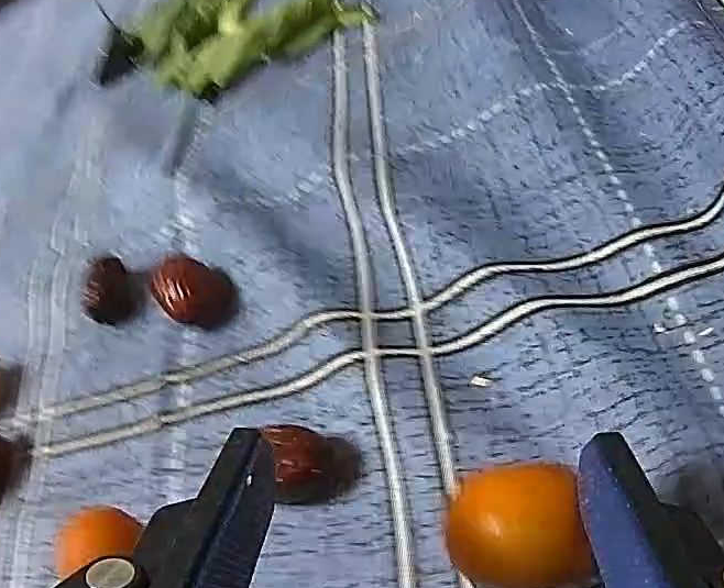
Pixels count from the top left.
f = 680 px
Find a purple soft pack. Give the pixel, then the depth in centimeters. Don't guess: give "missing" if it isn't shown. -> missing
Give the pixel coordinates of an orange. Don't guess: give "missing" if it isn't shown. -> 516,539
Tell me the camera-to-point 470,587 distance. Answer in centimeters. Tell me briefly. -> It's 14.3 cm away.
